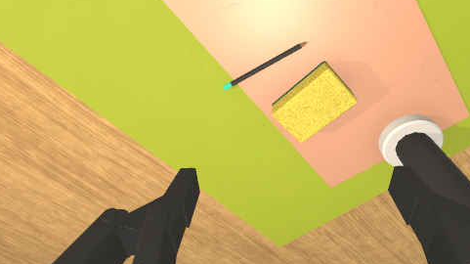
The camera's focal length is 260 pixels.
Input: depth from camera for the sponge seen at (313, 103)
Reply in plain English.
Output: It's about 0.341 m away.
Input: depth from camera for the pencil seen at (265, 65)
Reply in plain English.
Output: It's about 0.347 m away.
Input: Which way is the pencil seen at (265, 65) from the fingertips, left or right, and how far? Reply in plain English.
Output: Estimate: 0.016 m to the left.
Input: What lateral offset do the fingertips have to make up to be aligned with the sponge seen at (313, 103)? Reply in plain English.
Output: I'd say 0.047 m to the right.
